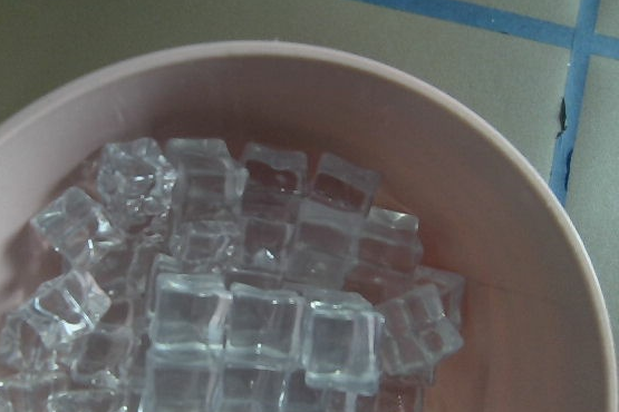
Prompt: If the robot picked up the ice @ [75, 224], would it need to carry it left or right to reach the pink bowl @ [528, 390]?
Response: right

Prompt: Is the ice broader than 0.3 inches?
Response: yes

Prompt: To head to the pink bowl @ [528, 390], should the ice move down or up in the image?
Response: down

